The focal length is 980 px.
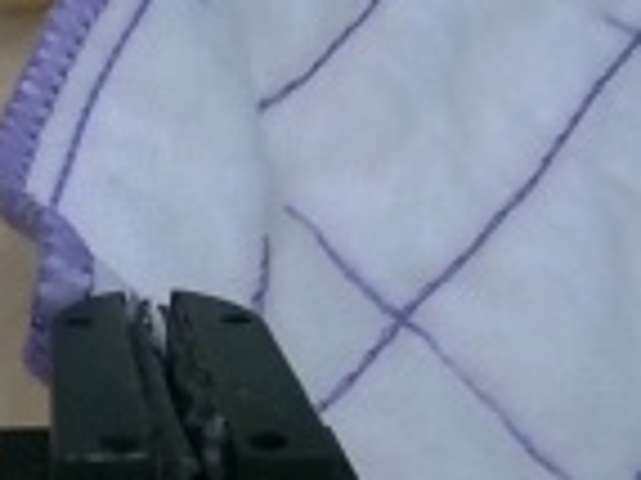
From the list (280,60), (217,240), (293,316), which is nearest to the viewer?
(217,240)

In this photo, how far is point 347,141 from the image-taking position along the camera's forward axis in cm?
18.2

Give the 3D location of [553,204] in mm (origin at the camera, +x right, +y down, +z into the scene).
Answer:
(41, -6, 194)

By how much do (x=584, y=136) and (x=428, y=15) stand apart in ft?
0.124

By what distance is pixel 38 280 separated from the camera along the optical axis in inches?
4.19

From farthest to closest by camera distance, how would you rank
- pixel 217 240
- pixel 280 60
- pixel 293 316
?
pixel 280 60
pixel 293 316
pixel 217 240

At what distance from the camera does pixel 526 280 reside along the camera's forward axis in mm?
183

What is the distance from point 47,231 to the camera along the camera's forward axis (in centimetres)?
11.1

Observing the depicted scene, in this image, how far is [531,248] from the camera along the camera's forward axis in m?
0.187

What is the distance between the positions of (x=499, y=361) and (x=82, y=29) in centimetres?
8.7

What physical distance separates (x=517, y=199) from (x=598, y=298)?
0.073 ft

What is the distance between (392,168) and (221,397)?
0.343 feet

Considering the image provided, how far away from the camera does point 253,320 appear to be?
0.333ft

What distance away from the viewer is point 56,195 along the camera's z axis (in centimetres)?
11.9

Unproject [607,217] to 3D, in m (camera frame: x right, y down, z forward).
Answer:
(0.051, -0.004, 0.198)

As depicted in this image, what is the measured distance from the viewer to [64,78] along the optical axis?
0.428 ft

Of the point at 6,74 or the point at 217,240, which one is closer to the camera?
the point at 217,240

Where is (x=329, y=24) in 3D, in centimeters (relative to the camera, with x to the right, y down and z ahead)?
(0.1, -4.0, 19.1)

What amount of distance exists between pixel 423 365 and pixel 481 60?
69mm

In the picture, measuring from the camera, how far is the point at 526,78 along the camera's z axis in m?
0.208

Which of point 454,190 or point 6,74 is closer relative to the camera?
point 6,74

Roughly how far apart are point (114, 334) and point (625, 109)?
146 mm
